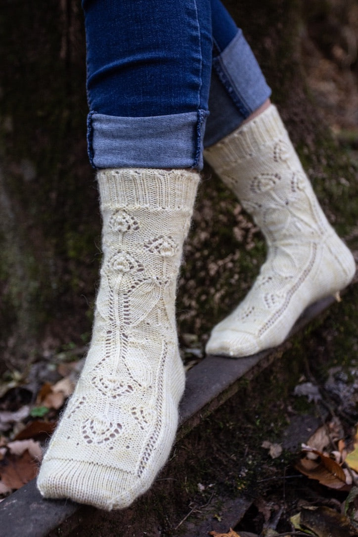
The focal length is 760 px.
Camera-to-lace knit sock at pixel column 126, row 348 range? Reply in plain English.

The distance between the lens and the lace knit sock at pixel column 126, row 348 is 74.9 centimeters.

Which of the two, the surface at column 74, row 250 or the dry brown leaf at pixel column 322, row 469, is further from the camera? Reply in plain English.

Of the two, the surface at column 74, row 250 and the dry brown leaf at pixel column 322, row 469, the farther is the surface at column 74, row 250.

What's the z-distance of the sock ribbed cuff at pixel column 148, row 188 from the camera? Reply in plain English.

The image puts the sock ribbed cuff at pixel column 148, row 188 at a depth of 74.0 centimeters.

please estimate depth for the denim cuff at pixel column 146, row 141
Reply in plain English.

The estimated depth of the denim cuff at pixel column 146, row 141 from the camera is 73.1 centimeters.

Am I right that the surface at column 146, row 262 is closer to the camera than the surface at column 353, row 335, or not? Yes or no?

Yes

